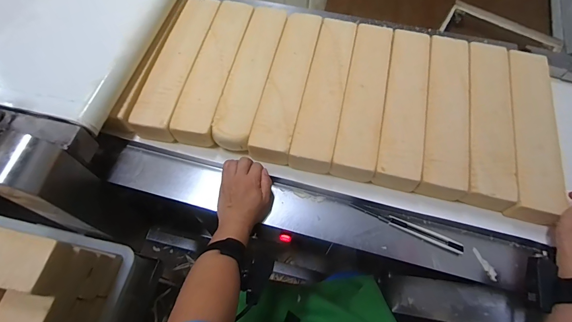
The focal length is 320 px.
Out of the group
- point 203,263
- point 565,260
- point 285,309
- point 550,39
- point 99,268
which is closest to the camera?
point 203,263

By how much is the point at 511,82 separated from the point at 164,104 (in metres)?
0.694

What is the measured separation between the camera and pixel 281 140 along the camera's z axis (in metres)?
0.575

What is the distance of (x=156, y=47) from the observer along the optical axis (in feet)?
2.179

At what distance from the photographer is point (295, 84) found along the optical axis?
63.7 centimetres

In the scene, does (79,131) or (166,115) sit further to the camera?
(166,115)

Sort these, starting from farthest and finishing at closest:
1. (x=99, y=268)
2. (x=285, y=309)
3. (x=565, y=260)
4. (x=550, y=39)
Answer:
(x=550, y=39) > (x=285, y=309) > (x=99, y=268) > (x=565, y=260)

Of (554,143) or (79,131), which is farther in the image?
(554,143)

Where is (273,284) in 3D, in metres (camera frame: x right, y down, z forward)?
(-0.028, 0.281, 0.728)

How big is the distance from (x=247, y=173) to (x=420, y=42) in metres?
0.477

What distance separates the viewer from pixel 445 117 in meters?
0.608

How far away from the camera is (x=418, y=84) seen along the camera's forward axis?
0.646m

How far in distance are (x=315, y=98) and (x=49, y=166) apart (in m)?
0.453

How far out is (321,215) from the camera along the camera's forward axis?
0.569m

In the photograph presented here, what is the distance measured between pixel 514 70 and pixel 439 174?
31.9cm

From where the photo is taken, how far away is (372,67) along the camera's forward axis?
0.659 meters

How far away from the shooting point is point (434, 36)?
71.5 centimetres

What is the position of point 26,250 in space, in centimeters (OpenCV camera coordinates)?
(-37.7, 13.0, 46.6)

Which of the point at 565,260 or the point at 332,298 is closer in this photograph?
the point at 565,260

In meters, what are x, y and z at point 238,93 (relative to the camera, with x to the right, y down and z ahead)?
(-0.092, -0.130, 0.624)

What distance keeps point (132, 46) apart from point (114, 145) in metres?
0.198

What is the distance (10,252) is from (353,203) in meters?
0.534

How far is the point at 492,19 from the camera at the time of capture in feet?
6.704
